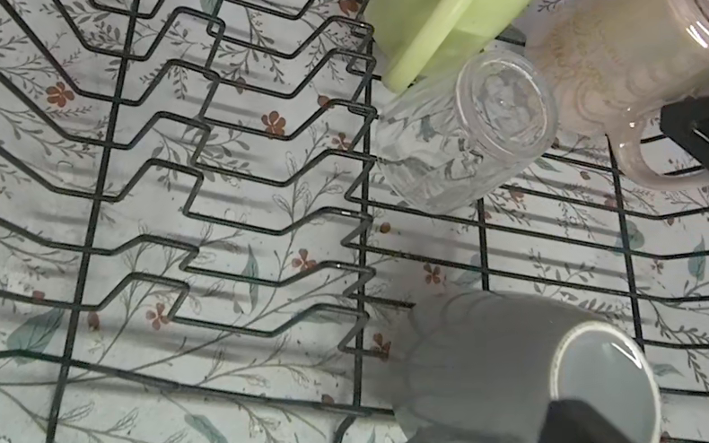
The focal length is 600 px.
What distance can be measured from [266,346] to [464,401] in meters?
0.10

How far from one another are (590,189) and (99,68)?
1.095 feet

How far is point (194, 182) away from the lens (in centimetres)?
33.4

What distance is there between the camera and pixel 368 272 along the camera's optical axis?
0.36 m

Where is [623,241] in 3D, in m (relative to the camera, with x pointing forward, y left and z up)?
(0.442, -0.176, -0.007)

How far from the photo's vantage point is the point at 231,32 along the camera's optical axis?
358 mm

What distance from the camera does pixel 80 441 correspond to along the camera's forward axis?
29.4 cm

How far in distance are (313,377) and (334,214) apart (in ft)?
0.27

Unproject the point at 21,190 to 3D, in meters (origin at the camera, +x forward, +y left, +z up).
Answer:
(0.297, 0.174, 0.015)

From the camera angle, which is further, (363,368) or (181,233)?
(363,368)

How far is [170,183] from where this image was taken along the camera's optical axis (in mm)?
328

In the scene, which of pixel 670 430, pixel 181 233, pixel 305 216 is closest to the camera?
pixel 181 233

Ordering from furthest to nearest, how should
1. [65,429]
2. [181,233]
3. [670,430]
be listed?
[670,430] → [181,233] → [65,429]

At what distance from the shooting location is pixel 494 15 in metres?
0.32

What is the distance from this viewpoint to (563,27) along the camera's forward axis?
15.00 inches

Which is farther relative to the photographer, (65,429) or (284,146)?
(284,146)

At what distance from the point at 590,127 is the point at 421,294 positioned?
14.7 cm

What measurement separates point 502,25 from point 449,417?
7.36 inches

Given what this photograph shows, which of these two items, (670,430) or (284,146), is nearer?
(284,146)

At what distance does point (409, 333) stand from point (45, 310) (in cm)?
19.2

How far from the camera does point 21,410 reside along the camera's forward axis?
28.5 cm

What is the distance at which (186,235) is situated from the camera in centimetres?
32.7

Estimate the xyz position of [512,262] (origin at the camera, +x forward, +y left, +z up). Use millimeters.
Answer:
(405, -95, -20)
